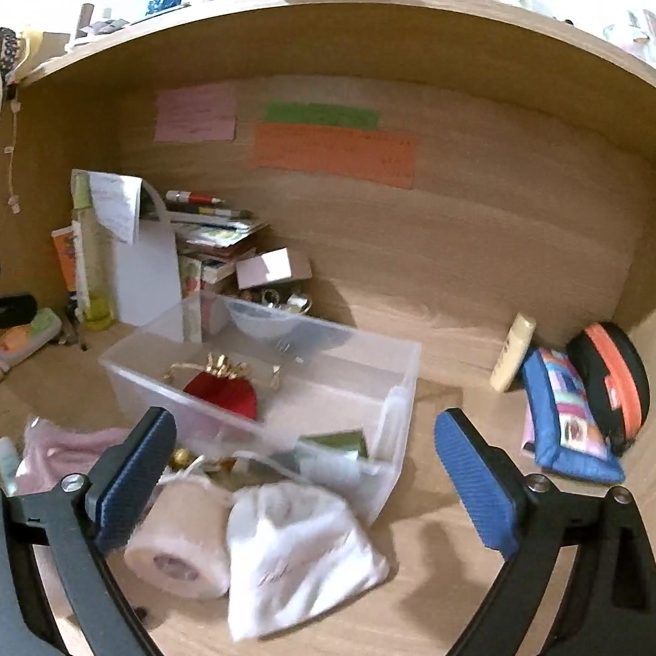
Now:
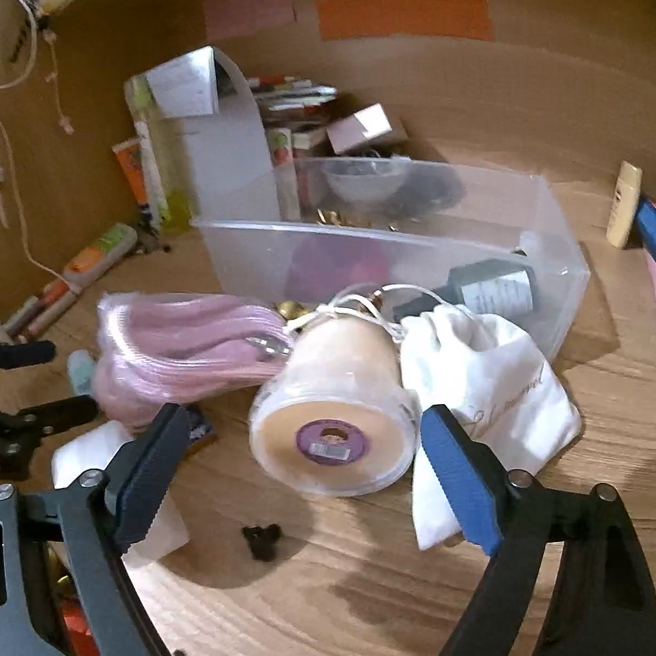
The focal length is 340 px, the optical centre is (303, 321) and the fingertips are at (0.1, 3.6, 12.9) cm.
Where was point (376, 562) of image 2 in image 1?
[207, 642]
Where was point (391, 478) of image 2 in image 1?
[216, 595]
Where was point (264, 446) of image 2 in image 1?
[133, 562]
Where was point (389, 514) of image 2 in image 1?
[218, 613]
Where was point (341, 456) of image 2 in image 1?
[181, 577]
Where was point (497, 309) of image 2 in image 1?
[328, 479]
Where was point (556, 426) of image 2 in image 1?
[355, 576]
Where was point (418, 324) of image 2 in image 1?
[244, 499]
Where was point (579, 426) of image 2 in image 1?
[386, 573]
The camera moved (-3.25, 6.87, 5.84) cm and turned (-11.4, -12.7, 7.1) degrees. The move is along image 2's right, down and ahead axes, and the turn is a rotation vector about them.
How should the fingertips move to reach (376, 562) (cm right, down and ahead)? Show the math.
Same point in image 1: (207, 642)
Lens distortion: too large to triangulate
Estimated depth ≈ 11.6 cm
Right of the camera ≈ 3.1 cm
Down from the camera ≈ 10.3 cm
From the fingertips = (right, down, depth) - fingertips = (3.1, 10.3, 11.6) - (0.1, 3.6, 12.9) = (3.0, 6.7, -1.3) cm
Is that point where the fingertips would close? no
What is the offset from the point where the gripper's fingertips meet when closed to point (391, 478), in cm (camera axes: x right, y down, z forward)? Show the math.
Same point in image 1: (216, 595)
Lens distortion: too large to triangulate
Estimated depth ≈ 12.7 cm
Right of the camera ≈ 3.7 cm
Down from the camera ≈ 6.6 cm
From the fingertips = (right, down, depth) - fingertips = (3.7, 6.6, 12.7) - (0.1, 3.6, 12.9) = (3.6, 3.0, -0.2) cm
Is that point where the fingertips would close? no
